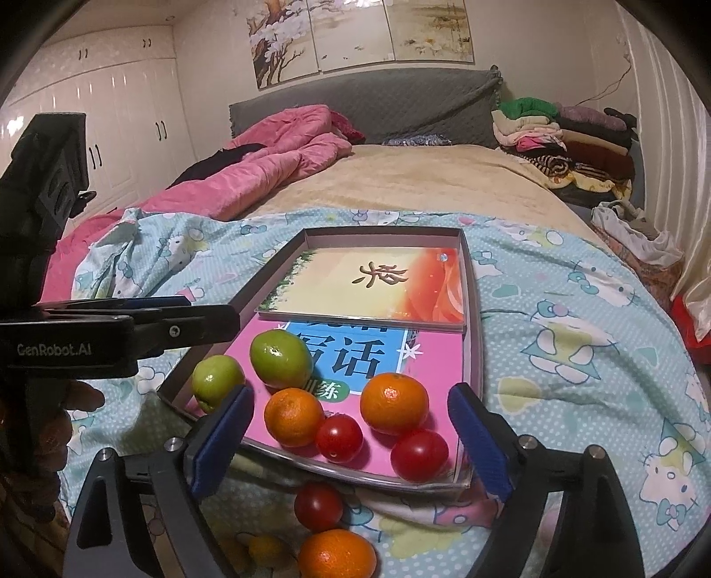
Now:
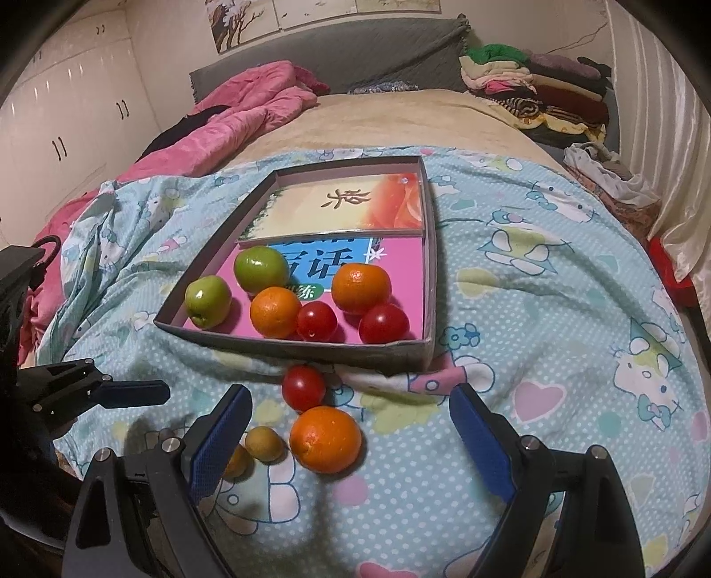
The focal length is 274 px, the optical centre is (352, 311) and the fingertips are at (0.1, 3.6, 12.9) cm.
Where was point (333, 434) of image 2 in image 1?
[347, 565]
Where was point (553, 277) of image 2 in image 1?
[597, 384]
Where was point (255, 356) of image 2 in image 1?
[267, 463]
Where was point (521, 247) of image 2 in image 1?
[567, 349]
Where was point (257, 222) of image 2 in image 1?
[281, 290]
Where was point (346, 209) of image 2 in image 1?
[380, 289]
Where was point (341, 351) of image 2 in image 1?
[366, 482]
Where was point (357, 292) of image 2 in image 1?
[391, 415]
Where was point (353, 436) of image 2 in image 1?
[367, 564]
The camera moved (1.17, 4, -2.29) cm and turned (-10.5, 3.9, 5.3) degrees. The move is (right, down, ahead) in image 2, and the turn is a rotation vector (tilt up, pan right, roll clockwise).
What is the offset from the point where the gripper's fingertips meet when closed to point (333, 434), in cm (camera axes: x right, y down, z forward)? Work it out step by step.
In image 1: (347, 565)
Lens distortion: too large to triangulate
Estimated depth ≈ 13.4 cm
Right of the camera ≈ -1.0 cm
Down from the camera ≈ 6.5 cm
From the fingertips = (right, down, depth) - fingertips = (-1.0, 6.5, 13.4) - (0.1, 3.6, 12.9) = (-1.1, 2.9, 0.5) cm
If I closed now, would that point be between the fingertips? no
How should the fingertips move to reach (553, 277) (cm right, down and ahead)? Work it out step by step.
In image 1: (597, 384)
Lens distortion: too large to triangulate
Estimated depth ≈ 18.2 cm
Right of the camera ≈ 16.9 cm
Down from the camera ≈ -2.9 cm
From the fingertips = (right, down, depth) - fingertips = (16.9, -2.9, 18.2) - (0.1, 3.6, 12.9) = (16.8, -6.5, 5.3) cm
If I closed now, would that point be between the fingertips? no
